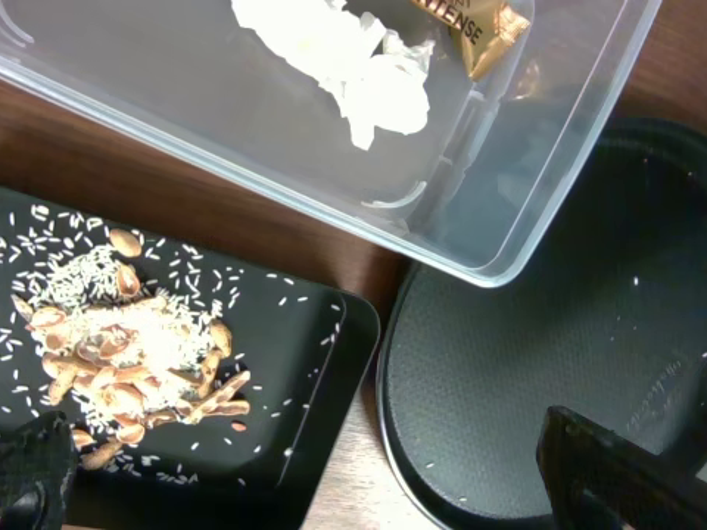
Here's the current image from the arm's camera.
[INFO] wrist-cam gripper alignment to the brown-and-gold wrapper (mm): right 105 / up 75
[INFO] forward reach from the gripper tips to the brown-and-gold wrapper (mm): 244
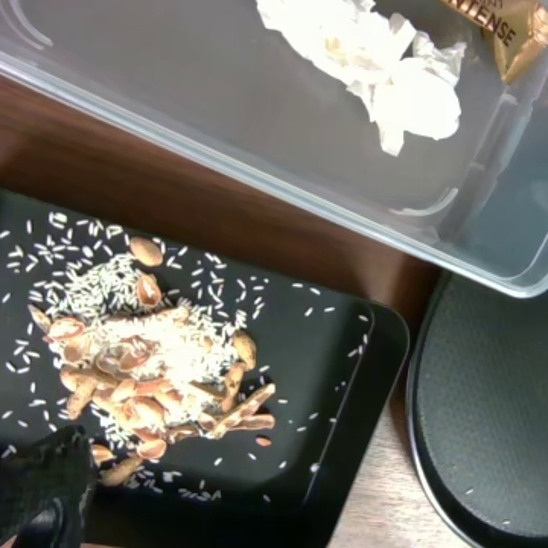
[INFO] wrist-cam gripper alignment to the brown-and-gold wrapper (mm): right 105 / up 75
[INFO] forward reach from the gripper tips to the brown-and-gold wrapper (mm): 244
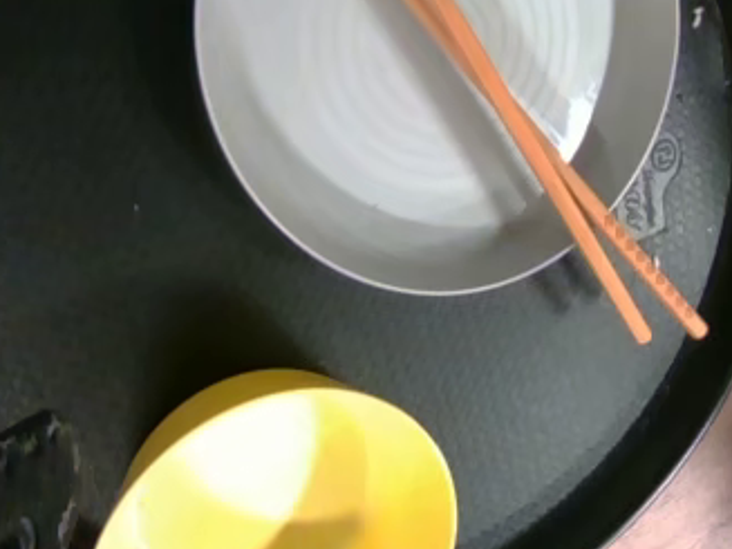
[INFO] forward reach from the gripper tips to the pale round plate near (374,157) (mm): 175
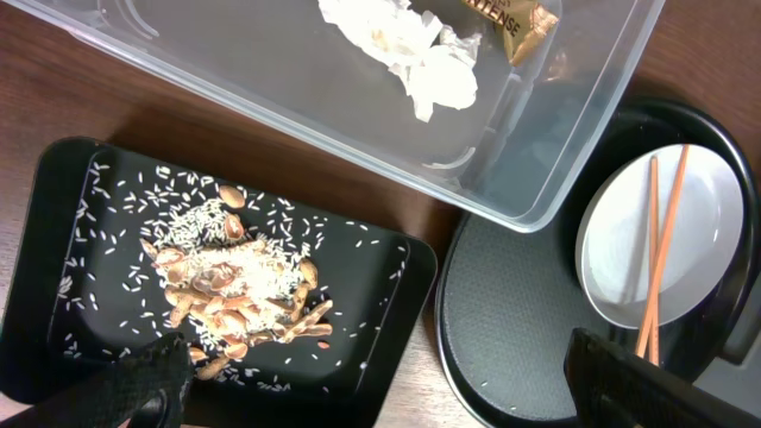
[INFO] forward reach from the gripper tips to the pale round plate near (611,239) (mm): 258
